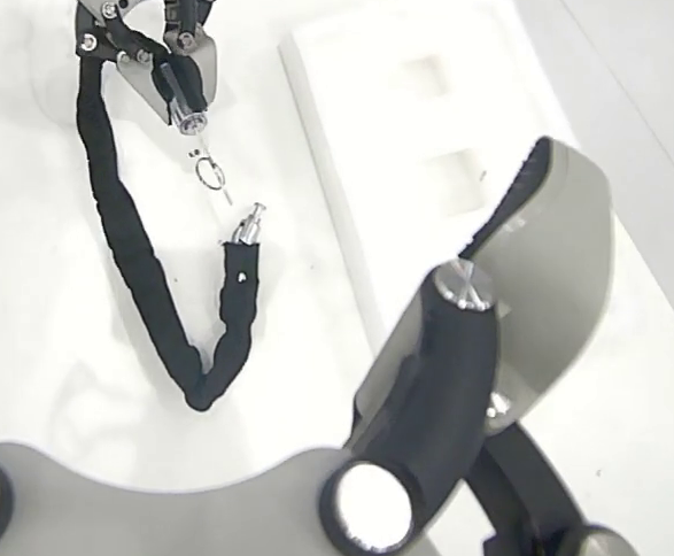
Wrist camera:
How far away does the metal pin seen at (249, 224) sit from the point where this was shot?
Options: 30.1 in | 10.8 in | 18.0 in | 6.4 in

18.0 in

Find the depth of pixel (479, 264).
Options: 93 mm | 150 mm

93 mm

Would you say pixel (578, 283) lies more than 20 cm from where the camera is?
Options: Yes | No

No

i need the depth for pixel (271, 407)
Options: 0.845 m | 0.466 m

0.466 m

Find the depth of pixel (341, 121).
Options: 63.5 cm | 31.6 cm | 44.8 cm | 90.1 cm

44.8 cm

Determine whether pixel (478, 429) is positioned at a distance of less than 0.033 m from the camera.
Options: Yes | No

No

